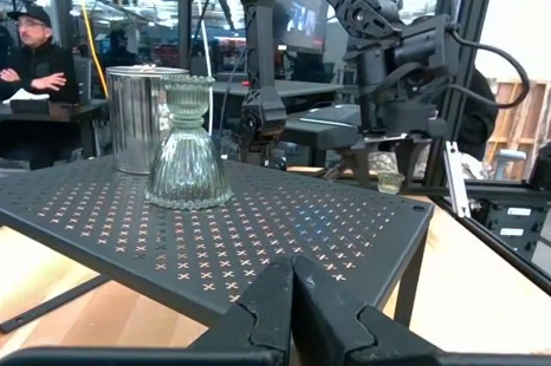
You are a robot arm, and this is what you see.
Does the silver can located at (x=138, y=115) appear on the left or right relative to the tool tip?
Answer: left
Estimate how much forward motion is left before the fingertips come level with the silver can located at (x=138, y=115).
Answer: 9.9 inches
